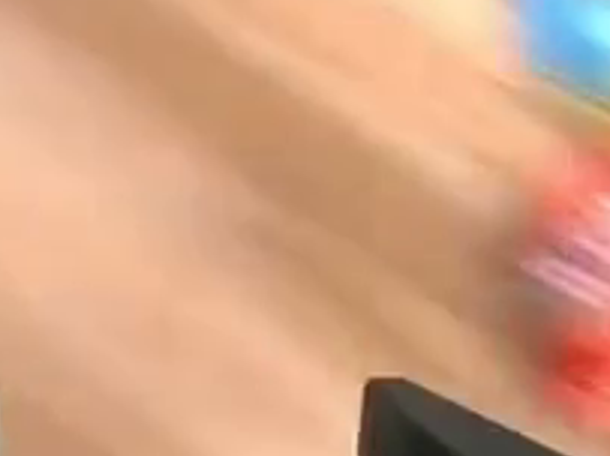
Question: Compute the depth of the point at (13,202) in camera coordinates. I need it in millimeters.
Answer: The depth is 303 mm.

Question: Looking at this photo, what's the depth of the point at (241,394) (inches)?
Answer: I'd estimate 12.1 in.

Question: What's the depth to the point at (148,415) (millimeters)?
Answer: Looks like 305 mm.

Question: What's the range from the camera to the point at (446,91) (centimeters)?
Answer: It's roughly 31.2 cm from the lens.

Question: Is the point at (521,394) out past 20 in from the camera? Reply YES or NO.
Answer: NO

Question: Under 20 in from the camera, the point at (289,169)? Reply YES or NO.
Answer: YES

